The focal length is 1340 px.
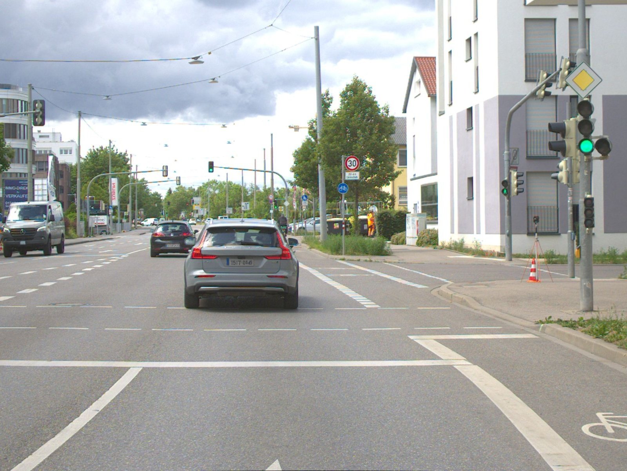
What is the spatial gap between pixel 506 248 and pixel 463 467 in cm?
4329

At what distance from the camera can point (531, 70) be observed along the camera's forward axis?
1978 inches

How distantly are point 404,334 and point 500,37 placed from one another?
35473 millimetres

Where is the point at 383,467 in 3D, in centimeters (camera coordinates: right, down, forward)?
(43, 142, 826)

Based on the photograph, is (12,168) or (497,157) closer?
(497,157)

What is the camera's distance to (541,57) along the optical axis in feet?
166

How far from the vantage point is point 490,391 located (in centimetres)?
1211

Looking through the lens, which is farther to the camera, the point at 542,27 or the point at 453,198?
the point at 453,198

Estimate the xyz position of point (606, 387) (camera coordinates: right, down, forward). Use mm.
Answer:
(2680, 1378, 12280)

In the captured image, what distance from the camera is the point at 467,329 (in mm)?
18687

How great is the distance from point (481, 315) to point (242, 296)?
3824 millimetres

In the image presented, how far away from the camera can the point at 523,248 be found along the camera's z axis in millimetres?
50173

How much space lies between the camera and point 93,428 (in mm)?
9860

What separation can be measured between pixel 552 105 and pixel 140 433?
4267 centimetres

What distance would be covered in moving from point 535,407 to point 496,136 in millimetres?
42363

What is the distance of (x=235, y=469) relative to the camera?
8.34m

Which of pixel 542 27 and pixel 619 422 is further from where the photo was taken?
pixel 542 27

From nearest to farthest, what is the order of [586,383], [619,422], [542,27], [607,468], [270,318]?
[607,468] < [619,422] < [586,383] < [270,318] < [542,27]

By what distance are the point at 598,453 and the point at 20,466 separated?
374 cm

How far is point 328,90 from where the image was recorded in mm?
67731

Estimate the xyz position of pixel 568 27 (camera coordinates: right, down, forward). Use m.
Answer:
(9.59, -7.76, 50.41)

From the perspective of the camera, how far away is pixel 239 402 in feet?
37.5

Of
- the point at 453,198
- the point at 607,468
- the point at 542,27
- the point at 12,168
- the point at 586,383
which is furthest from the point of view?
the point at 12,168
